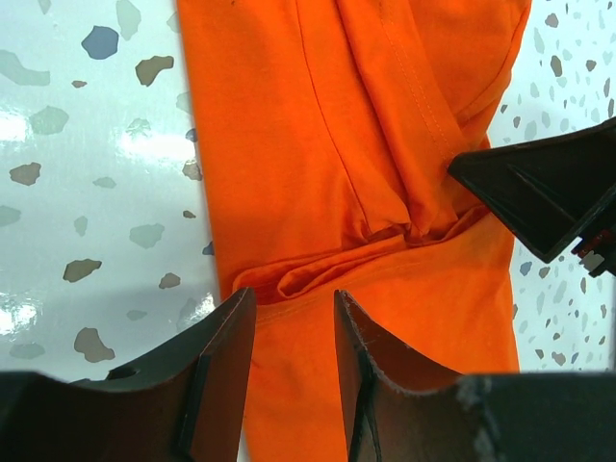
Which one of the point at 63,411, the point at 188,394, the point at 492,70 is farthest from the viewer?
the point at 492,70

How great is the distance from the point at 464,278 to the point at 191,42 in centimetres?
22.8

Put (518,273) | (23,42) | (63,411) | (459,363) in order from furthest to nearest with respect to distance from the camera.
1. (518,273)
2. (459,363)
3. (23,42)
4. (63,411)

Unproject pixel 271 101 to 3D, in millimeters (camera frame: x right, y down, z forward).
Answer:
(-22, -69, 196)

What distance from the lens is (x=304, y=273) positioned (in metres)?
0.203

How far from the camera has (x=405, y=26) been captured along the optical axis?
22.5 centimetres

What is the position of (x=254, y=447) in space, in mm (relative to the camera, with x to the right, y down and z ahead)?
(-33, 118, 205)

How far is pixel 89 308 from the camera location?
6.57 inches

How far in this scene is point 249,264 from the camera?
0.197 metres

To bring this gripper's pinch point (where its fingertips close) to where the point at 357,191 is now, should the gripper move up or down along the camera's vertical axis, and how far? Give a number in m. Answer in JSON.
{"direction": "up", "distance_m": 0.049}

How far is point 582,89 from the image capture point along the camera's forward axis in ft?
1.181

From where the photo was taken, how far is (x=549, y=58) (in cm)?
32.7

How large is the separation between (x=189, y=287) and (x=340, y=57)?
151 millimetres

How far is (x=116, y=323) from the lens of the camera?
173 millimetres

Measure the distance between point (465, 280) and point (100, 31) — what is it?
0.857 feet

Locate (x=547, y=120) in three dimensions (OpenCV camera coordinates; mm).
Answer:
(210, -102, 334)

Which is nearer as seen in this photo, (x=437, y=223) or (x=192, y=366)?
(x=192, y=366)

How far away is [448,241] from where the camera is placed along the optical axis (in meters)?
0.247

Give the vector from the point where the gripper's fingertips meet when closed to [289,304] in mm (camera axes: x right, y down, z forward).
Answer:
(-5, 14, 54)

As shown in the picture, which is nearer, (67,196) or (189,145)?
(67,196)

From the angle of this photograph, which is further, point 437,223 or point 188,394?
point 437,223

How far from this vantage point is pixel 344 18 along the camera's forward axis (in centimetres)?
20.8

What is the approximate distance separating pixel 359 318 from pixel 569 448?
0.080 meters

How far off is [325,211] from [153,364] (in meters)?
0.147

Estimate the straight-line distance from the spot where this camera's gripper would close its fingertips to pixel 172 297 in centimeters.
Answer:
7.2

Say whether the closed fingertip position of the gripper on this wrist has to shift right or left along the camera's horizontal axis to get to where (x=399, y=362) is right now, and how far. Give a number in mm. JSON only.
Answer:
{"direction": "right", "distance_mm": 26}

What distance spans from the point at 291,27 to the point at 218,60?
1.79 inches
